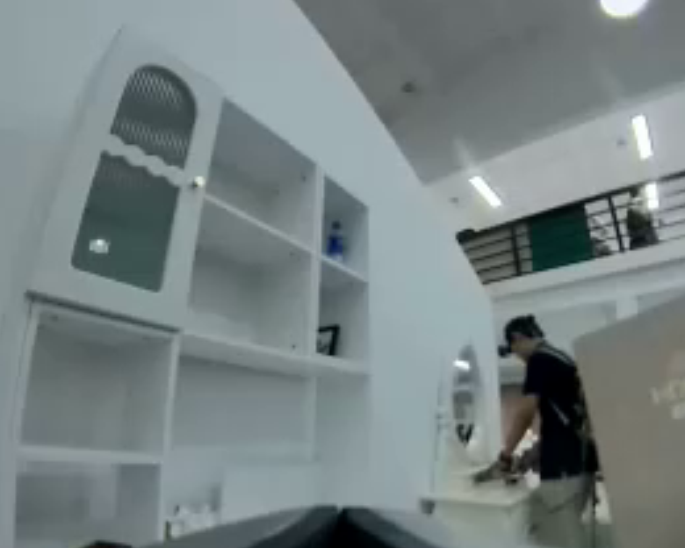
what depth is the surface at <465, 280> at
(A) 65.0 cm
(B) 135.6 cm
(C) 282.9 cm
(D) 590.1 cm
C
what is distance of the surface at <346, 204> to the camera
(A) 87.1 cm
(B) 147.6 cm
B
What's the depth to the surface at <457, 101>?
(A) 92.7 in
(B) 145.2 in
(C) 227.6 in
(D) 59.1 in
C
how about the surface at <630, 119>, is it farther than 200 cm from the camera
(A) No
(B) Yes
B
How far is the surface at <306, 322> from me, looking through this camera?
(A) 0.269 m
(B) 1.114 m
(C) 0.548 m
B
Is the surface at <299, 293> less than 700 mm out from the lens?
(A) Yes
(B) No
B
